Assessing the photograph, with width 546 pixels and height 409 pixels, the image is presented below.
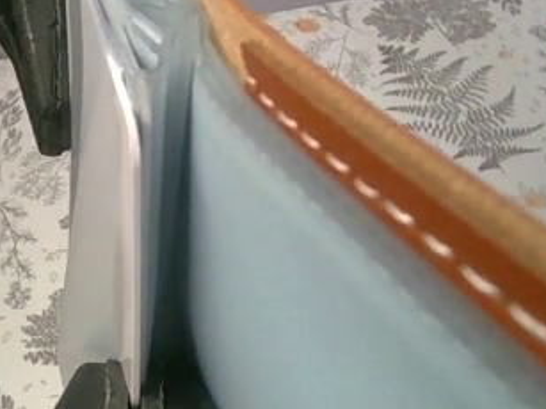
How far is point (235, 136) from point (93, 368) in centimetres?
3.4

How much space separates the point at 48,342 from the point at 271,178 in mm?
425

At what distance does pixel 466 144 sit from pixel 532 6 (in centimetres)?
19.0

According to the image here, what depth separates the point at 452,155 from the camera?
1.871 ft

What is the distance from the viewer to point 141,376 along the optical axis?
0.08m

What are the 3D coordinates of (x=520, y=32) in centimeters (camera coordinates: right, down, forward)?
(19.9, -14.3, 66.5)

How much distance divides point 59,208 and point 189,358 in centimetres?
47.0

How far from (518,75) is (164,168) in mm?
589

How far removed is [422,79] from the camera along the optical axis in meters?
0.63

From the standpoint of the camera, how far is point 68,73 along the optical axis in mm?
118

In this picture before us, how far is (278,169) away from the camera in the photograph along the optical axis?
0.229ft

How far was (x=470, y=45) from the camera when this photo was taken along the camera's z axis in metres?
0.65

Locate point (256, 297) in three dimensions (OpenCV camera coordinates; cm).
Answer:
(-0.2, 0.9, 7.4)

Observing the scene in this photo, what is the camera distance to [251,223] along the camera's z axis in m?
0.07

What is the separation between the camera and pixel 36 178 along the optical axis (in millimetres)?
554

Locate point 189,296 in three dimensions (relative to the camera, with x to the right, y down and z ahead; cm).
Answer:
(-0.9, 1.0, 8.4)

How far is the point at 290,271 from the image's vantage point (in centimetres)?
7.0
